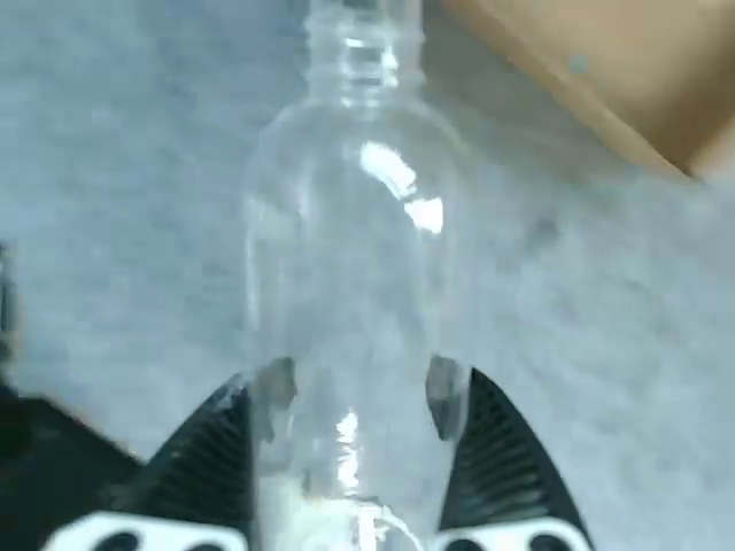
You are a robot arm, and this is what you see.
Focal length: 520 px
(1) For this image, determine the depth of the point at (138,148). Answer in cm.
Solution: 21.6cm.
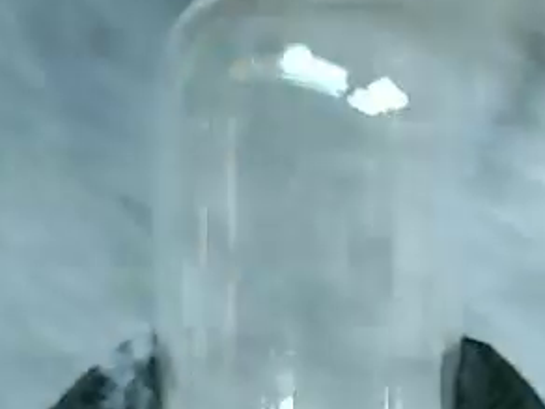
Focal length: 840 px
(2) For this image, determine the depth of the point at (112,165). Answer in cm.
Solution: 15.9cm.
